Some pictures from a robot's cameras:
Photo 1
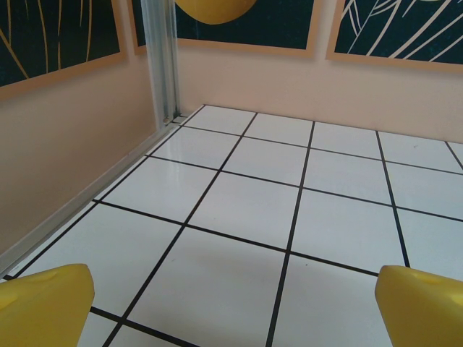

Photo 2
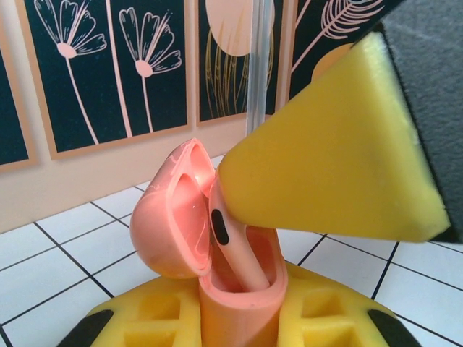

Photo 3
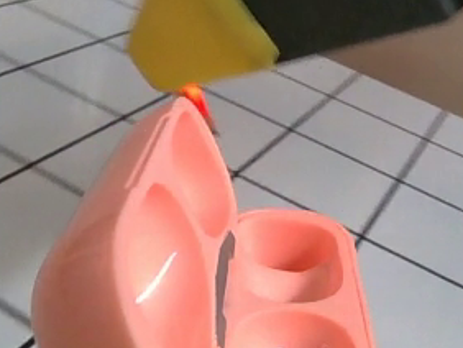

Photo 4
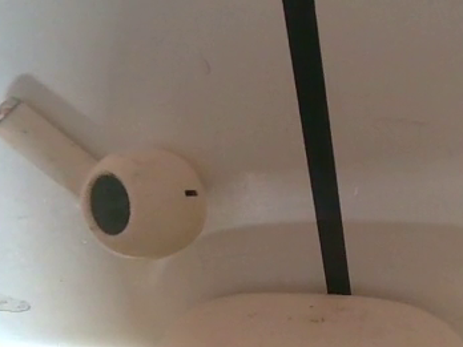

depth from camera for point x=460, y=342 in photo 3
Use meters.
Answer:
0.373
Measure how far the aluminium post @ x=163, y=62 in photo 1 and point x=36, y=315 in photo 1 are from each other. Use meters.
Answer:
0.490
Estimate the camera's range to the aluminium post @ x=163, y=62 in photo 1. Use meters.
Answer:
0.492
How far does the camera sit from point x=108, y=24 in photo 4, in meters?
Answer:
0.071
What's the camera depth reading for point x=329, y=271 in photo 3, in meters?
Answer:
0.097
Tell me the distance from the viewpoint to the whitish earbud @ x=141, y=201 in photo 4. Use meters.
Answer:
0.069
